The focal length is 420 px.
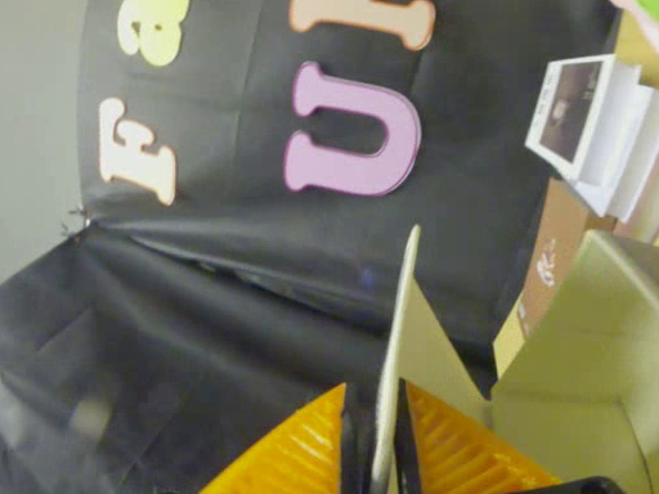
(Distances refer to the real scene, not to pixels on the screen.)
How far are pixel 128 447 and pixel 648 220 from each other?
0.96m

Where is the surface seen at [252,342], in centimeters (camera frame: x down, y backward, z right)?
(25.5, -94.9, -18.0)

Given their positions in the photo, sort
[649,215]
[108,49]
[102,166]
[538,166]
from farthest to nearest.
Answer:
[102,166], [108,49], [538,166], [649,215]

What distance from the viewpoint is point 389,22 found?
2.445 ft

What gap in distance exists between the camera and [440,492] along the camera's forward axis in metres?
0.08

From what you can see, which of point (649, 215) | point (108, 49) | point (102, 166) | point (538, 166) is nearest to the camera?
point (649, 215)

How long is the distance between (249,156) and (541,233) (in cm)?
69.0

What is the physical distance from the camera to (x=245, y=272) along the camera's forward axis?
1123mm

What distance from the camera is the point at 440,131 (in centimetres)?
84.3

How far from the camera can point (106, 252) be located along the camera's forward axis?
117.4cm

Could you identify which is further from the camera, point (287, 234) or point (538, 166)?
point (287, 234)

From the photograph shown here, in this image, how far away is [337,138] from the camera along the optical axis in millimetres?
912

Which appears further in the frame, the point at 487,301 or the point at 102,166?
the point at 102,166

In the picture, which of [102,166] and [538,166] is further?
[102,166]

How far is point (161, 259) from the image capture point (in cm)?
116.5

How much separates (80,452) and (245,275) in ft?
2.25

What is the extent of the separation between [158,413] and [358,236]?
65.4 centimetres

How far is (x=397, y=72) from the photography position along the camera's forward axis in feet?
2.63

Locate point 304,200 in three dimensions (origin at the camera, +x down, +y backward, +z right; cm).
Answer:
(-12.9, -100.8, -6.1)

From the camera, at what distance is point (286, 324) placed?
1000 mm

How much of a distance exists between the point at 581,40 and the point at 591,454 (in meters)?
0.84

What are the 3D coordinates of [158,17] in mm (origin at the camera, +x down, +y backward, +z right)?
(-651, -857, -454)

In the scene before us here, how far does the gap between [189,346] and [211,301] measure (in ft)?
0.53
